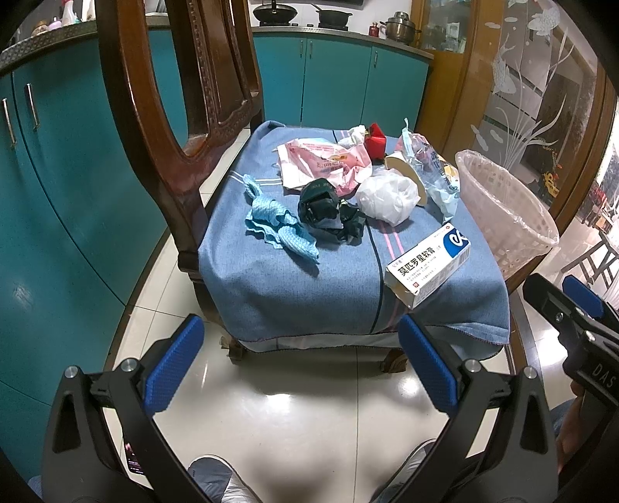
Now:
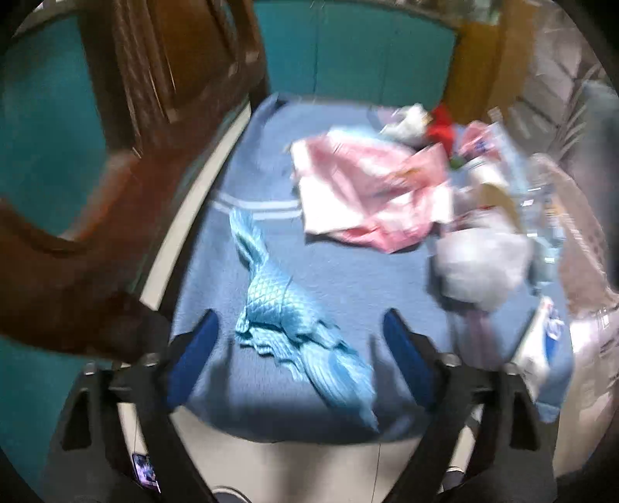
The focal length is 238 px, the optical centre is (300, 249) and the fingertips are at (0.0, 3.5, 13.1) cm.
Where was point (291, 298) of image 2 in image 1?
[273, 203]
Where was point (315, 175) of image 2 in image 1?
[289, 161]
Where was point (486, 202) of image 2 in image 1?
[389, 167]
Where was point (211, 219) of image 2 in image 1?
[230, 183]
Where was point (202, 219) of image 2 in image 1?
[224, 182]
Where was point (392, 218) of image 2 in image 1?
[332, 180]
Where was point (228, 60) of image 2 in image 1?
[242, 97]
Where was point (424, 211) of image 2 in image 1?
[351, 175]
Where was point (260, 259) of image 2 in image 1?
[259, 193]
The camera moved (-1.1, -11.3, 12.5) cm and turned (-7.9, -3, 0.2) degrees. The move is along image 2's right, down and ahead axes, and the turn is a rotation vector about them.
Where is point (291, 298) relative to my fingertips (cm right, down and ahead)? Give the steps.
Same point in image 1: (273, 203)
Lens distortion: small
Corrected for the turn = (273, 203) rotated by (7.9, 3, -0.2) degrees = (285, 168)
Parallax in y = 168 − 298 = -130 px
Pixels from centre = 168 − 249 = -81 px
Depth = (focal length × move down − pixels from centre × move ahead) / parallax = (238 × (-11.3) − (-81) × 12.5) / (-130) = (-2689.4 − (-1012.5)) / (-130) = -1676.9 / (-130) = 12.9 cm
Right of the camera = (x − centre x) × depth / focal length = (291 − 300) × 12.9 / 238 = -0.5 cm
Down from the camera = (y − centre y) × depth / focal length = (298 − 249) × 12.9 / 238 = 2.7 cm
Offset = (right, down, depth) − fingertips = (-0.5, 2.7, 12.9) − (0.0, 3.5, 13.1) = (-0.5, -0.8, -0.2) cm
Between the fingers? yes
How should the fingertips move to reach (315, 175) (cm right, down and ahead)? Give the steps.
Same point in image 1: (289, 161)
Lens distortion: too large to triangulate
Estimated depth ≈ 17.9 cm
Right of the camera ≈ 1.2 cm
Down from the camera ≈ -5.8 cm
Offset = (right, down, depth) − fingertips = (1.2, -5.8, 17.9) − (0.0, 3.5, 13.1) = (1.2, -9.3, 4.8) cm
Between the fingers? no
